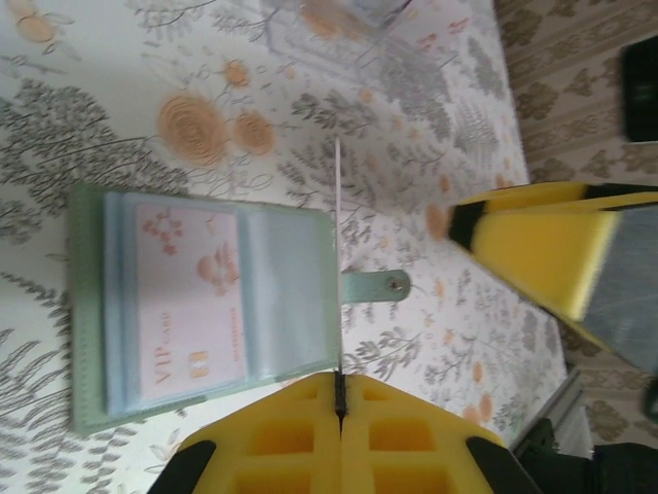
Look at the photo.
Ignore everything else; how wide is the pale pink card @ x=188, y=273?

5.5 centimetres

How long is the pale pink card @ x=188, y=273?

8.9 centimetres

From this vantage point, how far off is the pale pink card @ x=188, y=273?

20.4 centimetres

